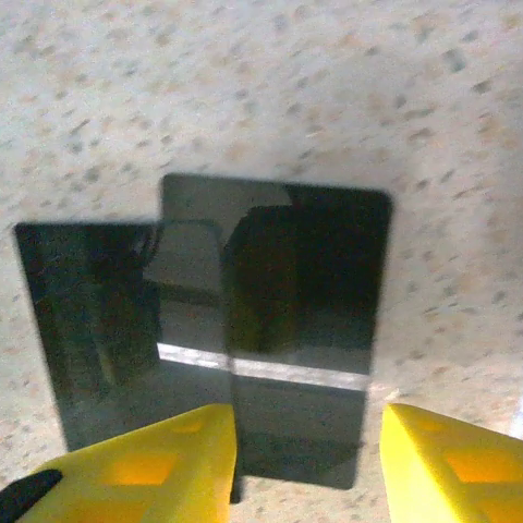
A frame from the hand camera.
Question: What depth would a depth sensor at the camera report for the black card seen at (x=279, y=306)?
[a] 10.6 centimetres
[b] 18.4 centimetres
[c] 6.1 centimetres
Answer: [a] 10.6 centimetres

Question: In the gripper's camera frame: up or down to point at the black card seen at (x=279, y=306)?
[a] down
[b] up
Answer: [b] up

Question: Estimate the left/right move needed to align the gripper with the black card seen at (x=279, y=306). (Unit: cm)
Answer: Left: 0.7 centimetres.

